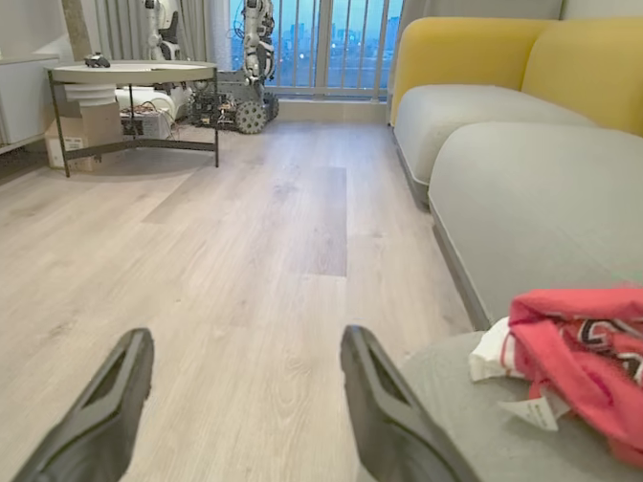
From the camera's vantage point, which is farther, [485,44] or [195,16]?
[195,16]

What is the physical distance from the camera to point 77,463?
72 mm

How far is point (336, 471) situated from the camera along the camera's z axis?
2.435ft

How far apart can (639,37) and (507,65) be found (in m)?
1.013

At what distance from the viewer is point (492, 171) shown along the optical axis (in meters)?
1.174

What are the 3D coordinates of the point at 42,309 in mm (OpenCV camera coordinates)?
(-680, 168, 1086)

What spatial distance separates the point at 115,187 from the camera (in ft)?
6.491

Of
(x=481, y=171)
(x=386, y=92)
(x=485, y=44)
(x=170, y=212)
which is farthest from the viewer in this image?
(x=386, y=92)

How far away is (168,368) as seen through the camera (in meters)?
0.923

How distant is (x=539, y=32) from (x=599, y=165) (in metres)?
1.808

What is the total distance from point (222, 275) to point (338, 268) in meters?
0.332

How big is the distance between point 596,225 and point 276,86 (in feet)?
11.205

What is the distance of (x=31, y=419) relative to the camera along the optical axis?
2.498 feet

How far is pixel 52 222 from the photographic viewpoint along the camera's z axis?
160.8cm

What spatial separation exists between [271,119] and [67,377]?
2867mm

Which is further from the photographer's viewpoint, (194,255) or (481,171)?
(194,255)

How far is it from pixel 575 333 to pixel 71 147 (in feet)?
7.527

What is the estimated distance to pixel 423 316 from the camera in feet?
3.921

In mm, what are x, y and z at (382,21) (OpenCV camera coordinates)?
(423, -1576, 3667)

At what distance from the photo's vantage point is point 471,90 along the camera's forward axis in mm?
2319

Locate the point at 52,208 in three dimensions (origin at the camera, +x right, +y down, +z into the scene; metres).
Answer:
(-1.026, -0.124, 1.721)

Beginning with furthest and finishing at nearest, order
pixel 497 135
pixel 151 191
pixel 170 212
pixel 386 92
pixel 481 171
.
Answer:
pixel 386 92
pixel 151 191
pixel 170 212
pixel 497 135
pixel 481 171

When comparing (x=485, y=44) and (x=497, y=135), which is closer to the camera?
(x=497, y=135)
